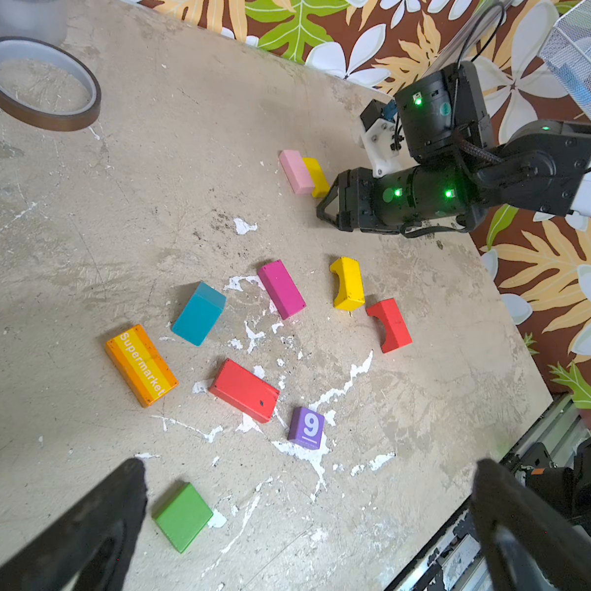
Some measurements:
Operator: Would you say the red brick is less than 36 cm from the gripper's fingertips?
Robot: Yes.
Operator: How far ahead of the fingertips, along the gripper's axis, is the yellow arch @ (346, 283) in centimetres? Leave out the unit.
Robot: 31
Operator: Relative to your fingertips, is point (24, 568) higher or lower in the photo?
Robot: Lower.
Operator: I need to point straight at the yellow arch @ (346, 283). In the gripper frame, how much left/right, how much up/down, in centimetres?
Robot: 5 right, 9 down
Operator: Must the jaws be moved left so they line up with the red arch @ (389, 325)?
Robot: No.
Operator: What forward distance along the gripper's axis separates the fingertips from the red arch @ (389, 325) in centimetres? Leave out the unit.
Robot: 30
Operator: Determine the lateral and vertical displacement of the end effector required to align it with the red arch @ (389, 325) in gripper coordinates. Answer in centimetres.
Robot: 11 right, 14 down
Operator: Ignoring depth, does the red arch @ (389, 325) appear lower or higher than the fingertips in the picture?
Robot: Higher.
